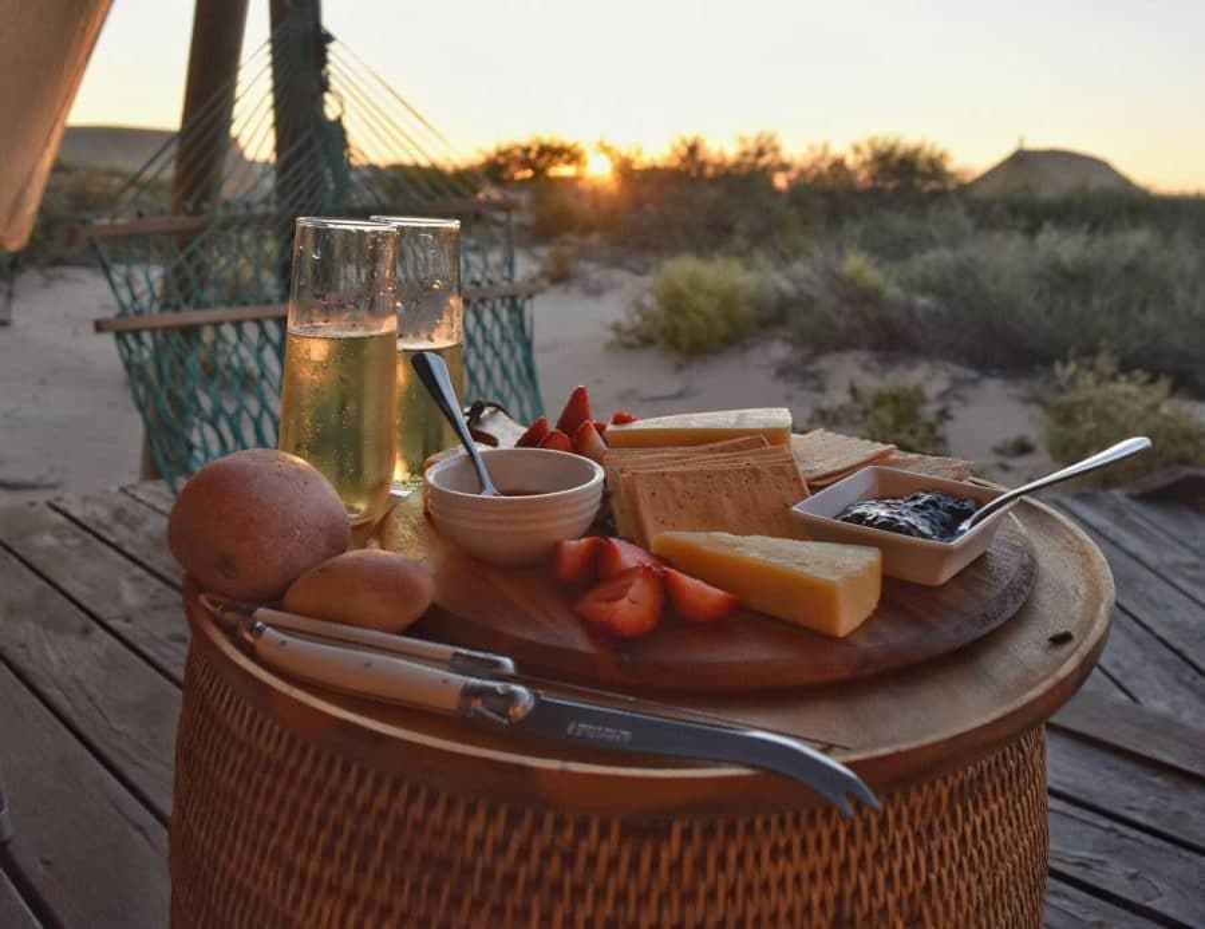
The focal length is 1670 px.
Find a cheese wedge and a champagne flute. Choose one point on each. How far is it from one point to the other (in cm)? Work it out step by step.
Cheese wedge: pixel (783, 574), depth ~ 63.4 cm
Champagne flute: pixel (343, 359), depth ~ 73.4 cm
Difference in the image plane ~ 20.2 cm
Depth difference = 73.4 - 63.4 = 10.0 cm
Total distance = sqrt(difference in the image plane**2 + depth difference**2) = sqrt(20.2**2 + 10.0**2) = 22.5 cm
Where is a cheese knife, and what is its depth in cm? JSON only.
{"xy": [545, 712], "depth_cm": 57.0}
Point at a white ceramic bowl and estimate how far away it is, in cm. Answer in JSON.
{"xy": [893, 544], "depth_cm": 67.3}
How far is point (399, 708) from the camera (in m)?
0.59
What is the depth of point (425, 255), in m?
0.80
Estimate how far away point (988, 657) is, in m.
0.64
